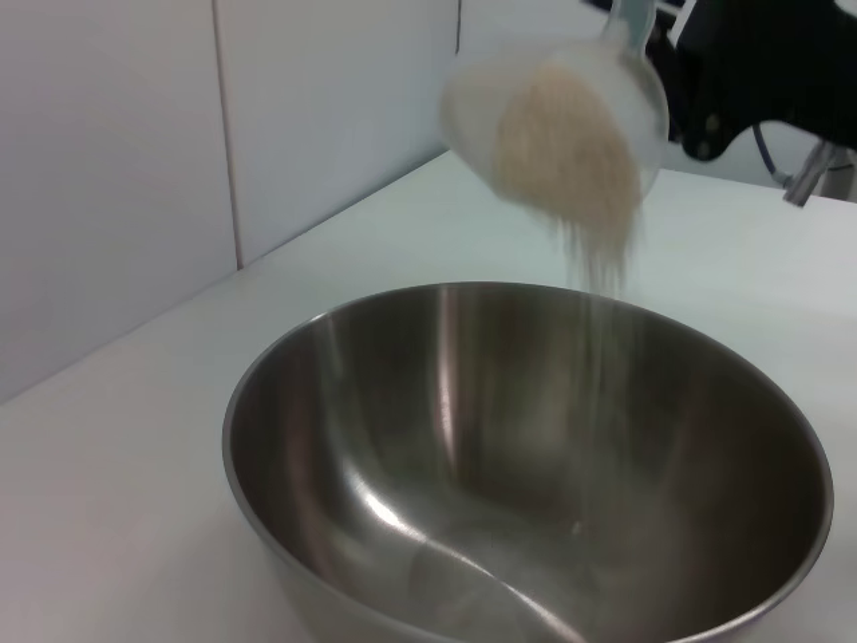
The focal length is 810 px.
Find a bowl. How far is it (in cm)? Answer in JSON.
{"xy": [522, 456], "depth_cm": 40.9}
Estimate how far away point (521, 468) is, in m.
0.41
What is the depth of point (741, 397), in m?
0.34
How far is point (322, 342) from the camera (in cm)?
36.7
